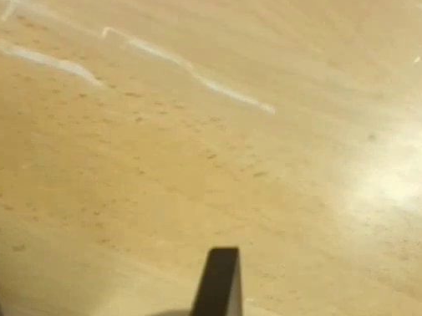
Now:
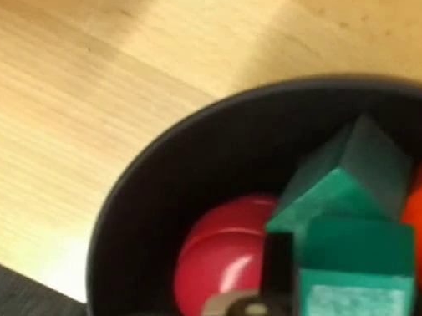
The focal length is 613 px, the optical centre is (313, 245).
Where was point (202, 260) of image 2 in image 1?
out of view
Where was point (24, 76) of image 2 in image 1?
out of view
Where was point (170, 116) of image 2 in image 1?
out of view
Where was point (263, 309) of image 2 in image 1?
on the gripper
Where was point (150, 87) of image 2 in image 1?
out of view
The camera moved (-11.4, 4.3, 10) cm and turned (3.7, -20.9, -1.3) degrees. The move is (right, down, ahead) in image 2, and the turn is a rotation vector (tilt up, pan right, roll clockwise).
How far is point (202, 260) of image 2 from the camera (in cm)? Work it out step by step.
Match in image 1: out of view, so can't triangulate
Depth by eye ≈ 21.4 cm
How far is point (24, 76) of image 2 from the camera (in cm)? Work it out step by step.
Match in image 1: out of view, so can't triangulate
Depth by eye ≈ 25.6 cm
